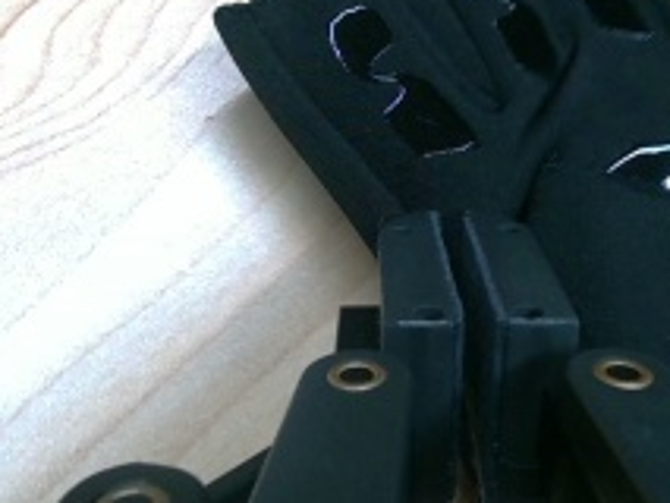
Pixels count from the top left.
(1) Can you measure the glove near (662, 139) to the spot at pixel (221, 394)?
(1) 0.21 meters
(2) 0.10 meters
Solution: 2
(2) Estimate, in the real 3D scene, the distance from the spot at pixel (199, 205) to the spot at pixel (451, 121).
(1) 0.05 meters
(2) 0.36 meters
(3) 0.18 meters
(4) 0.09 meters
Solution: 1
(3) What is the distance between the camera and the glove near (662, 139)?
(1) 0.24 meters
(2) 0.04 meters
(3) 0.13 meters
(4) 0.07 meters
Solution: 3
(4) Need depth of the spot at pixel (451, 121) from the camera.
(1) 0.20 meters
(2) 0.12 meters
(3) 0.34 meters
Solution: 2
